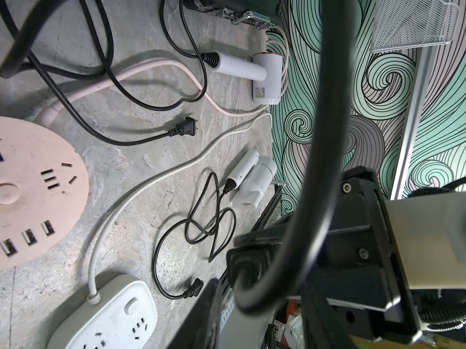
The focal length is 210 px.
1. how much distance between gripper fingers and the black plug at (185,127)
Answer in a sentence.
The gap from the gripper tips to the black plug at (185,127) is around 29.4 cm.
